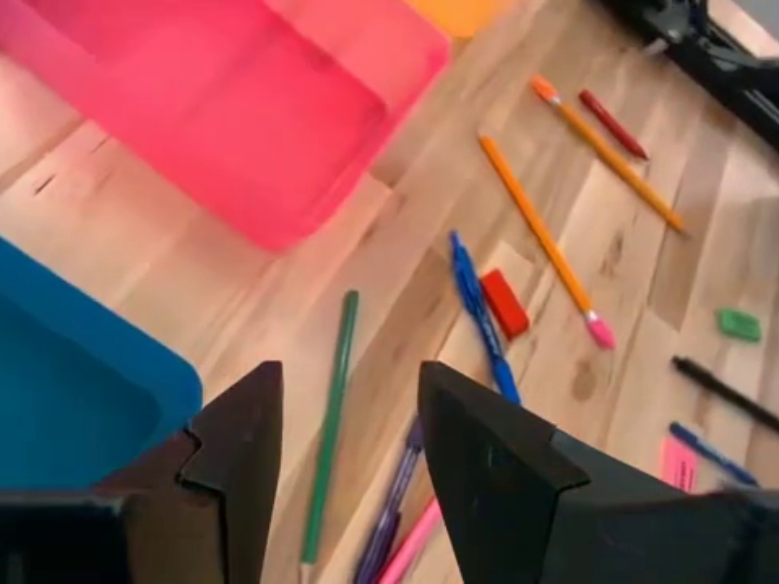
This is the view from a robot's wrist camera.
Along its own axes, the gripper should go toward the pink pencil seen at (411, 549) by 5 centimeters to the right and 18 centimeters down.
The separation between the fingertips and the blue pen seen at (468, 286) measures 28 centimeters.
Along where the gripper points, the separation between its tips and the green pencil seen at (338, 378) is 19 centimeters.
